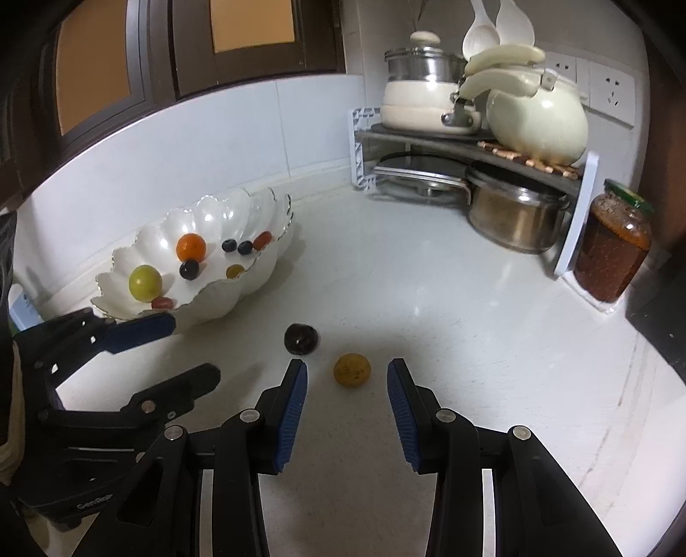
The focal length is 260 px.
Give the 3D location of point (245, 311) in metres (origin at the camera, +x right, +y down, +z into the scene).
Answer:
(-0.107, 0.018, 0.266)

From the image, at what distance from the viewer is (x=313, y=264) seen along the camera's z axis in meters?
0.322

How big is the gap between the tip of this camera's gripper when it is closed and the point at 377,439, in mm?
74

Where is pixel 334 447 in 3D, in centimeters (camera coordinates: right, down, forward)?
(-0.8, 10.5, 15.9)

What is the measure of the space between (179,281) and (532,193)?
0.472 metres

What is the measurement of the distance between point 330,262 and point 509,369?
0.760 feet

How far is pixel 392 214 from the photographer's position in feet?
1.357

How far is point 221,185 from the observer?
408mm

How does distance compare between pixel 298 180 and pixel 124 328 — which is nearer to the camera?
pixel 124 328

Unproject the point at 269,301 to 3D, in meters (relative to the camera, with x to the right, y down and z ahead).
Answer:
(-0.083, 0.008, 0.276)

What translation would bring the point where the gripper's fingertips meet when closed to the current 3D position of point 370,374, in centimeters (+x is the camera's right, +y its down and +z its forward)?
(1.8, 2.7, 7.3)

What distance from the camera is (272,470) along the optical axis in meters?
0.063

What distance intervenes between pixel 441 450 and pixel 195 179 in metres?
0.492

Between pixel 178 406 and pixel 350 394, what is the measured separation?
0.125 m

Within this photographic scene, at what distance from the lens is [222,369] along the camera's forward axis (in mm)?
212

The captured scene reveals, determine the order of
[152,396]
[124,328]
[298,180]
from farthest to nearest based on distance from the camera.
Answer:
[298,180]
[124,328]
[152,396]

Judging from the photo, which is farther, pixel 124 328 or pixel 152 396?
pixel 124 328

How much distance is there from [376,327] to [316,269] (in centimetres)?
11.4

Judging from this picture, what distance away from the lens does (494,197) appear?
0.292m

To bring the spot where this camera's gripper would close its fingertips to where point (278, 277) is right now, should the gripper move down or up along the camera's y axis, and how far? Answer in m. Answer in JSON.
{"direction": "up", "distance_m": 0.057}

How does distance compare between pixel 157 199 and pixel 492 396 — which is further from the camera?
pixel 157 199

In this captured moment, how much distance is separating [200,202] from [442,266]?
386 millimetres

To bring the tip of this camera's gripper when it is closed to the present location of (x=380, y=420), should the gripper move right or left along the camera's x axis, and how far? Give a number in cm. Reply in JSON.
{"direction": "right", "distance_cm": 2.3}

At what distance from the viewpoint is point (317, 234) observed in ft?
1.240

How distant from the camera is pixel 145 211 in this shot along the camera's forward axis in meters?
0.350

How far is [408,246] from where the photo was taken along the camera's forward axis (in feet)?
1.108

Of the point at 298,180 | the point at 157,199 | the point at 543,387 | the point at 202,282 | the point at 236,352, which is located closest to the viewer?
the point at 543,387
